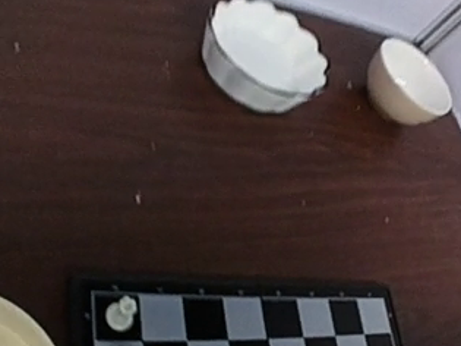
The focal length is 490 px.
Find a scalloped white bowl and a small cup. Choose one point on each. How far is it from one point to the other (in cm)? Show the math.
Scalloped white bowl: at (264, 59), depth ≈ 51.3 cm
Small cup: at (413, 101), depth ≈ 53.7 cm
Offset across the image ≈ 17.4 cm
Depth offset = 53.7 − 51.3 = 2.4 cm
Distance = √(offset across the image² + depth offset²) = √(17.4² + 2.4²) = 17.6 cm
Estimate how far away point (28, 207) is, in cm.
31.6
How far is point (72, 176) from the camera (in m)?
0.346
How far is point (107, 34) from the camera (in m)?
0.421
